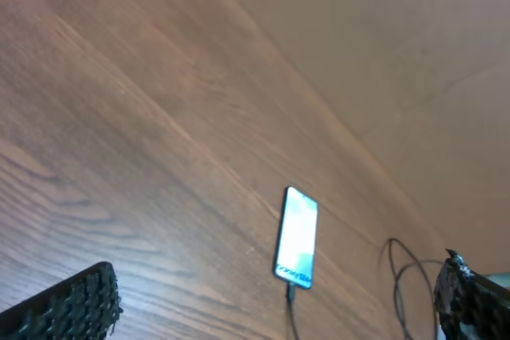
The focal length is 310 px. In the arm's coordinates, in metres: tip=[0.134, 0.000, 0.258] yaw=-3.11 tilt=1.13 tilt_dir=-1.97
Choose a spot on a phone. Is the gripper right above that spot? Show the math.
Phone: at (293, 268)
Where the gripper would land: (62, 317)
Offset right in the picture ≈ 0.290 m
Offset up in the picture ≈ 0.082 m
Picture right, in the arm's axes = (cos(yaw), sin(yaw)) = (cos(-3.11), sin(-3.11)) = (-1.000, -0.032)
Picture up, in the arm's axes = (-sin(yaw), cos(yaw)) = (0.032, -1.000)
Move = offset right × picture right + offset up × picture up = 0.290 × (-1.000, -0.032) + 0.082 × (0.032, -1.000) = (-0.287, -0.091) m
Target = tip + move = (0.134, 0.000) + (-0.287, -0.091) = (-0.153, -0.091) m
Distance to move = √((-0.287)² + (-0.091)²) = 0.301 m
Lined up (within 0.02 m)? 0.301 ≥ 0.02, so no
